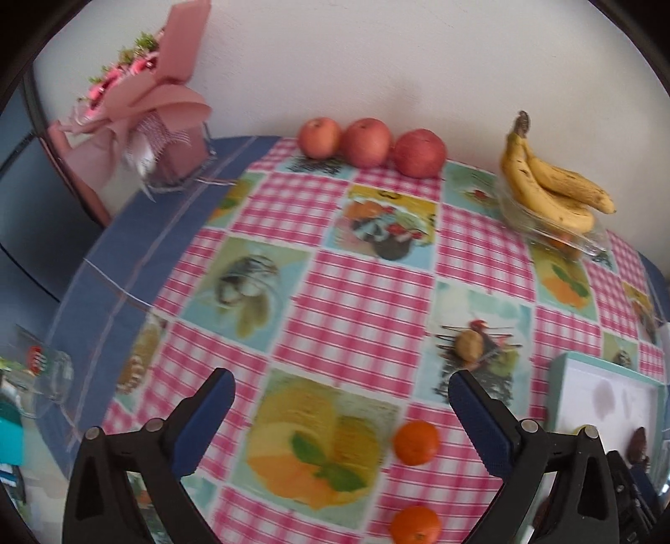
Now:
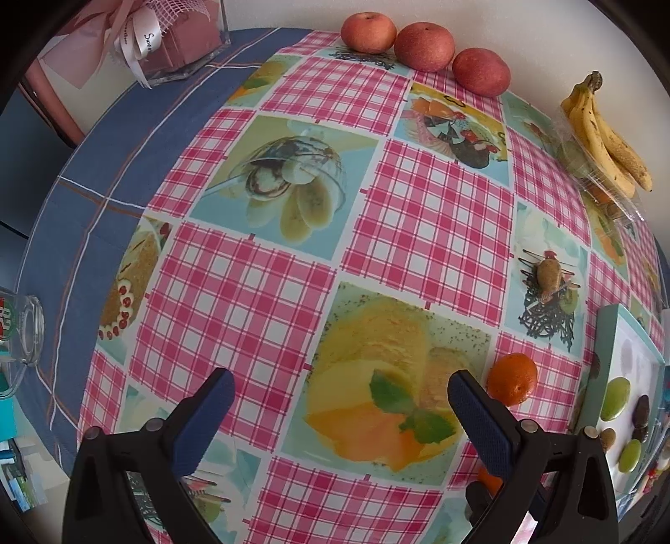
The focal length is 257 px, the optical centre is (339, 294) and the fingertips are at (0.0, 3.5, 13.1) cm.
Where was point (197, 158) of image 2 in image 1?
[186, 272]
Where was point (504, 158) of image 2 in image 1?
[429, 241]
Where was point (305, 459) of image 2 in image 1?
[246, 490]
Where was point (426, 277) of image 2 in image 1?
[338, 363]
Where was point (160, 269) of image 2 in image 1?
[160, 351]
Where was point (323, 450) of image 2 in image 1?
[258, 485]
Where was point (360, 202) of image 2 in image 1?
[290, 307]
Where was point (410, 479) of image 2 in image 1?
[328, 519]
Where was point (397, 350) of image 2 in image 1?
[310, 417]
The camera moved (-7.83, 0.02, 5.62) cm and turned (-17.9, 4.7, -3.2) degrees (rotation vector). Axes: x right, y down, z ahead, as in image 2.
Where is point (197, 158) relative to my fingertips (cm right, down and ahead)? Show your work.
Match in image 1: (186, 272)
Lens distortion: large, but it has little effect on this depth
Corrected for the turn = (186, 272) rotated by (17.9, -4.7, 3.2) degrees = (144, 171)
Disparity in x = 144 - 197 = -53 px
Pixels from centre = 144 - 339 = -195 px
Depth = (focal length × move right - pixels from centre × move ahead) / disparity = (257 × (-7.83) - (-195) × 5.62) / (-53) = (-2012.31 - (-1095.9)) / (-53) = -916.41 / (-53) = 17.3 cm
Right of the camera ≈ -12.1 cm
Down from the camera ≈ -11.7 cm
Offset = (right, down, depth) - fingertips = (-12.1, -11.7, 17.3) - (0.0, 3.5, 13.1) = (-12.1, -15.2, 4.2) cm
Is that point where the fingertips would close? no
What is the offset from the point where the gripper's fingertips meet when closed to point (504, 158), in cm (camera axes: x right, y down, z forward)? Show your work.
Match in image 1: (429, 241)
Lens distortion: too large to triangulate
Estimated depth ≈ 18.8 cm
Right of the camera ≈ 16.2 cm
Down from the camera ≈ -13.4 cm
Offset = (right, down, depth) - fingertips = (16.2, -13.4, 18.8) - (0.0, 3.5, 13.1) = (16.2, -16.9, 5.7) cm
Is that point where the fingertips would close? no
